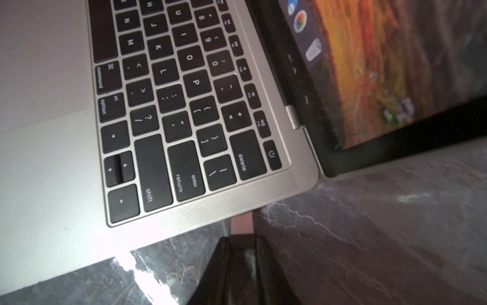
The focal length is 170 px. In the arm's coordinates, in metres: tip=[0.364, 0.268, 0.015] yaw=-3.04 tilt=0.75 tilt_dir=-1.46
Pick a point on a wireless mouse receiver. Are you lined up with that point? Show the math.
Wireless mouse receiver: pixel (242, 223)
Spot straight below the gripper: (241, 246)
Gap right in the picture ~ 0.000 m
Gap up in the picture ~ 0.012 m
Picture right, in the arm's axes = (cos(yaw), sin(yaw)) = (cos(-3.04), sin(-3.04)) = (-0.995, -0.101)
Picture up, in the arm's axes = (-sin(yaw), cos(yaw)) = (0.101, -0.995)
Move = gap right * picture right + gap up * picture up = 0.000 * (-0.995, -0.101) + 0.012 * (0.101, -0.995) = (0.001, -0.012) m
Target = tip + move = (0.364, 0.268) + (0.001, -0.012) = (0.365, 0.256) m
Distance to move = sqrt(0.001**2 + (-0.012)**2) = 0.012 m
Lined up (within 0.02 m)? 0.012 < 0.02, so yes
